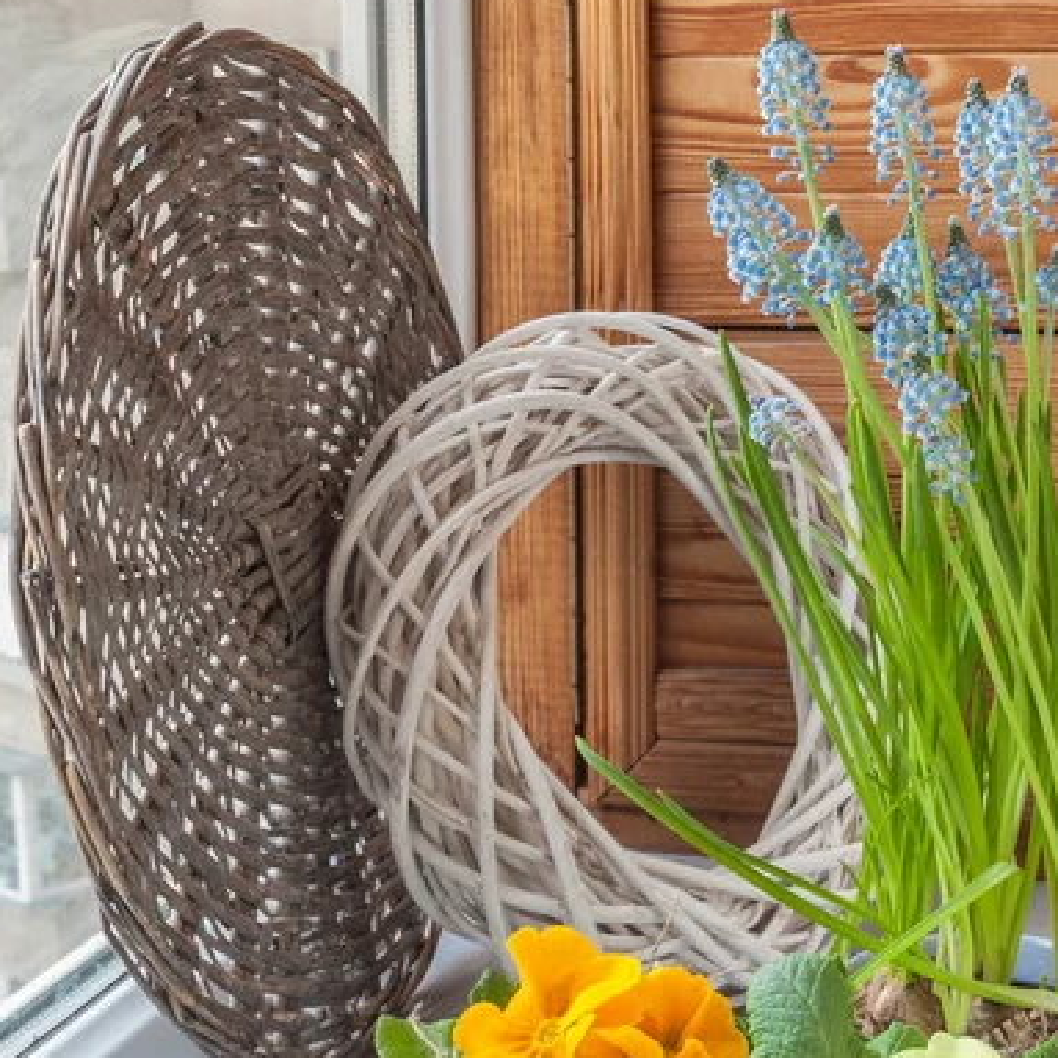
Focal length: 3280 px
**Question:** How wide must the gripper open to fit around the white woven wreath located at [448, 642]? Tell me briefly.
**Answer:** About 0.8 feet.

**Question:** Could you estimate how far the dark brown wicker basket located at [222, 534] is from the camera? Tell me briefly.
**Answer:** Around 4.2 feet.

**Question:** Quick check: how far is the white woven wreath located at [448, 642] from the dark brown wicker basket located at [222, 534]? Answer in a sentence.
**Answer:** That's roughly 0.4 feet.

